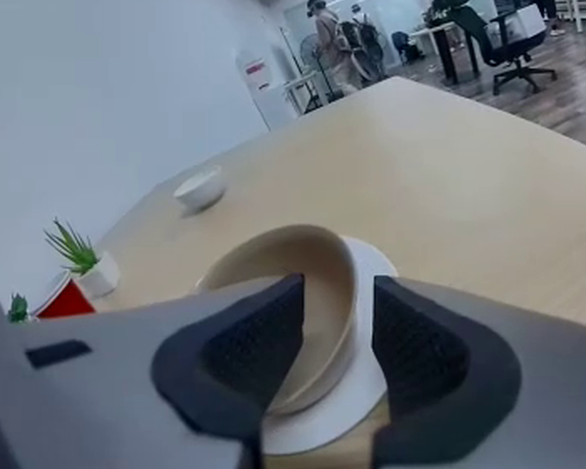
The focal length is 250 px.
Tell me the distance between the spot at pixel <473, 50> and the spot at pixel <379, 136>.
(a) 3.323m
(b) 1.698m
a
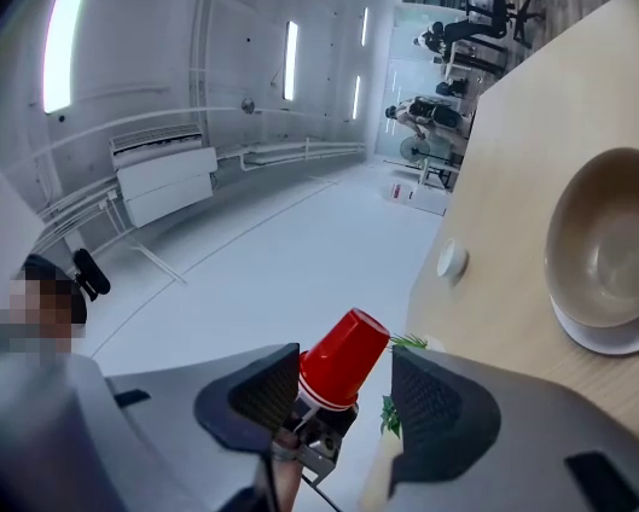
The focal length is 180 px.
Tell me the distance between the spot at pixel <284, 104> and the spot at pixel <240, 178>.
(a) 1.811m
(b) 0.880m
a
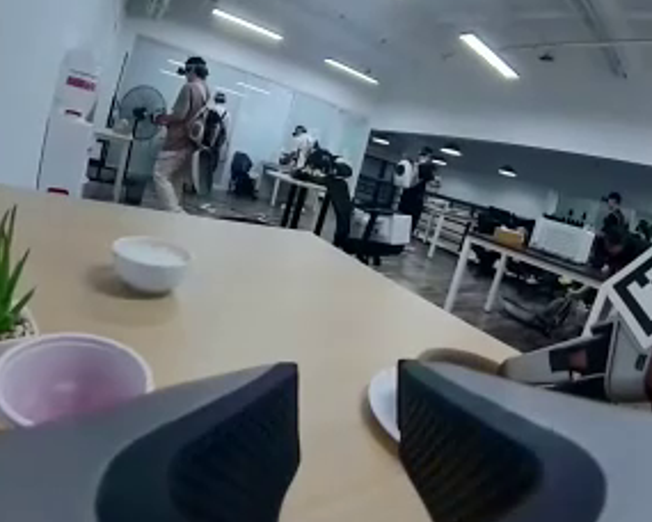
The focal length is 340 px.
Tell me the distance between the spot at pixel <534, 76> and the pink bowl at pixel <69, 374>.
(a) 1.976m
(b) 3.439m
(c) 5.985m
c
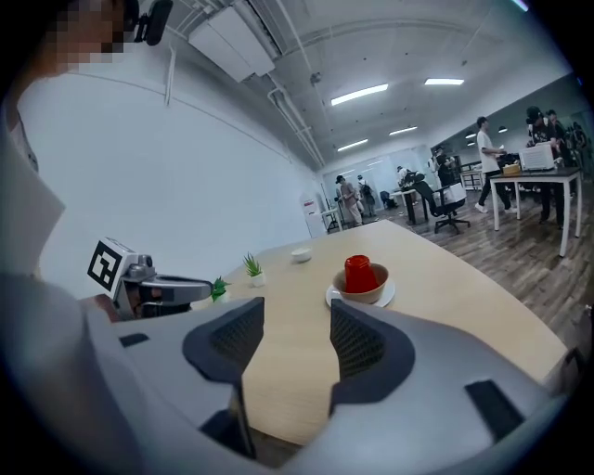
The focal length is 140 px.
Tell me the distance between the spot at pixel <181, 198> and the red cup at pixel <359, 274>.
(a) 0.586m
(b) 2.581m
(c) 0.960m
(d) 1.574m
c
